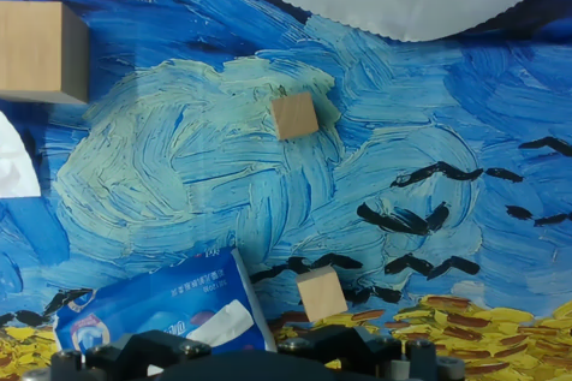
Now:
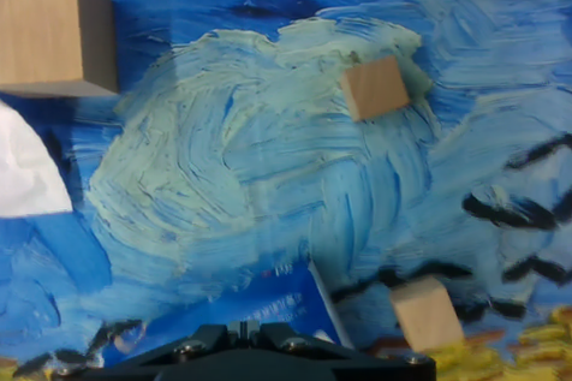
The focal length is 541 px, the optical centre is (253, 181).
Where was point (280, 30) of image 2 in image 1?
[225, 64]
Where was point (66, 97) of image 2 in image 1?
[44, 103]
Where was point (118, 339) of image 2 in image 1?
[71, 303]
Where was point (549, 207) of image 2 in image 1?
[424, 217]
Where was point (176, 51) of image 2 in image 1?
[138, 73]
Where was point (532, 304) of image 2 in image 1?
[406, 291]
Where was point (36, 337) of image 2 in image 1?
[1, 299]
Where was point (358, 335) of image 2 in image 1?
[269, 309]
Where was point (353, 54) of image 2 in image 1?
[281, 88]
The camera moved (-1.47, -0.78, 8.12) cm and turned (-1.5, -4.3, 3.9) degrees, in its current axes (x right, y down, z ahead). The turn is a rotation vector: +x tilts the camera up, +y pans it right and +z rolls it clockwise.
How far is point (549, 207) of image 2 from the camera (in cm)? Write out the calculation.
Match in image 1: (424, 217)
Lens distortion: small
Without the rotation = (424, 217) rotated by (1.5, 4.3, -3.9) degrees = (471, 190)
Parallax in x = 471 - 549 = -78 px
Pixels from centre = 471 - 253 = 218 px
Depth = (focal length × move right - pixels from centre × move ahead) / parallax = (541 × (-1.47) - 218 × 8.12) / (-78) = (-795.27 - 1770.16) / (-78) = -2565.43 / (-78) = 32.9 cm
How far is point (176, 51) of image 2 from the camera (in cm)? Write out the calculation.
Match in image 1: (138, 73)
Lens distortion: small
Without the rotation = (138, 73) rotated by (1.5, 4.3, -3.9) degrees = (172, 66)
Parallax in y = 66 - 51 = 15 px
Pixels from centre = 66 - 181 = -115 px
Depth = (focal length × move down - pixels from centre × move ahead) / parallax = (541 × (-0.78) - (-115) × 8.12) / 15 = (-421.98 - (-933.8)) / 15 = 511.82 / 15 = 34.1 cm
